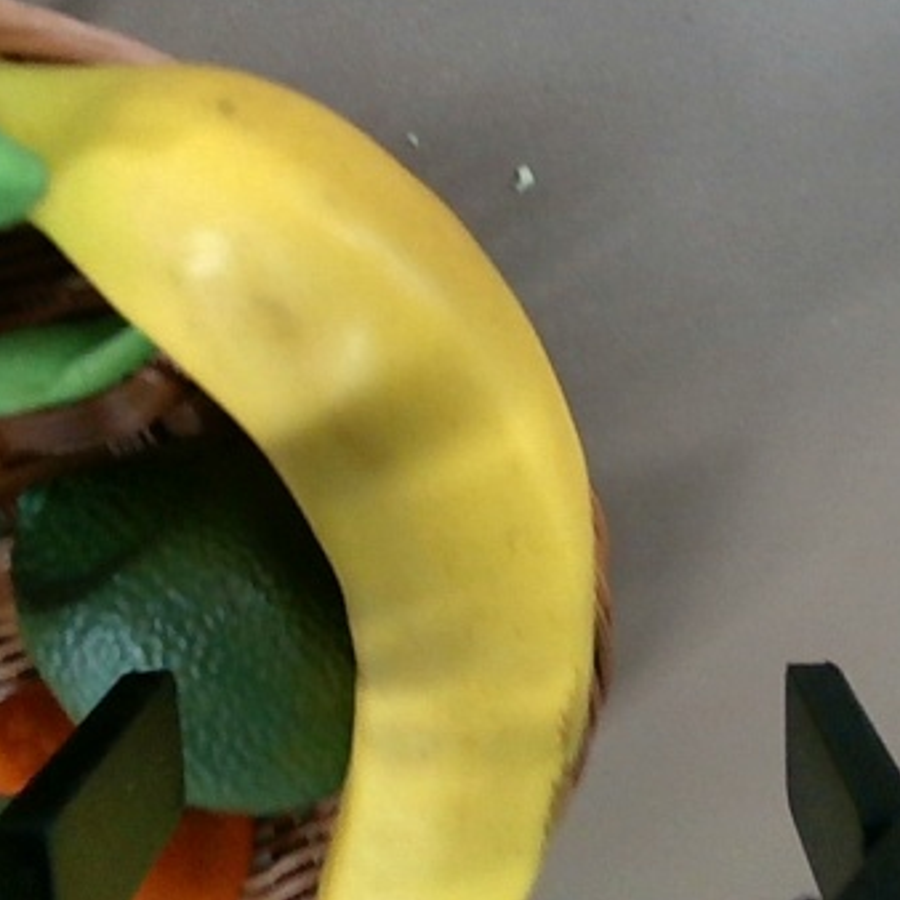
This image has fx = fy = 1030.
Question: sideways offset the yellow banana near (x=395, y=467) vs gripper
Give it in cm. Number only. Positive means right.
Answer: -0.8

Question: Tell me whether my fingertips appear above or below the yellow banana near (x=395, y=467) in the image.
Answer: below

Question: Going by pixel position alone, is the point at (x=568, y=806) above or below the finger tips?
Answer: below

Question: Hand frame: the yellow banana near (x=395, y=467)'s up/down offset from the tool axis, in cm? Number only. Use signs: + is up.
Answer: 4.6

